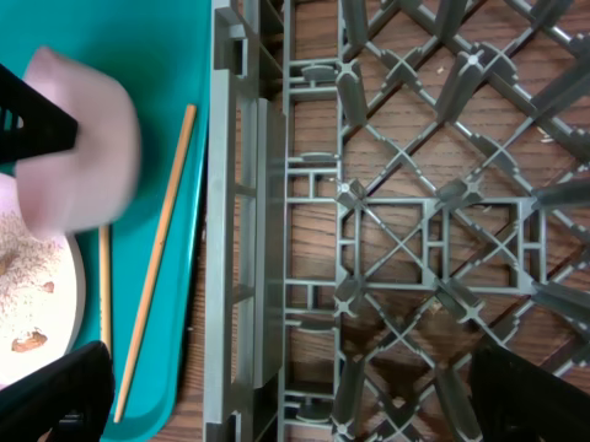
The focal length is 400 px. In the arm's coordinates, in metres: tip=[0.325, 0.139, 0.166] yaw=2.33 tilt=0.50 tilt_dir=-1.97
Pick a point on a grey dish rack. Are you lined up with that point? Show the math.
Grey dish rack: at (241, 294)
Spot straight below the gripper: (345, 283)
Error right in the picture ≈ -0.046 m
Error up in the picture ≈ 0.001 m
Picture right, in the arm's axes = (cos(yaw), sin(yaw)) = (cos(2.33), sin(2.33)) = (-0.688, 0.725)
Picture up, in the arm's axes = (-sin(yaw), cos(yaw)) = (-0.725, -0.688)
Move = error right × picture right + error up × picture up = -0.046 × (-0.688, 0.725) + 0.001 × (-0.725, -0.688) = (0.031, -0.034) m
Goal = tip + move = (0.325, 0.139) + (0.031, -0.034) = (0.356, 0.105) m
Distance to move = √(0.031² + (-0.034)²) = 0.046 m
Lined up (within 0.02 m)? 0.046 ≥ 0.02, so no
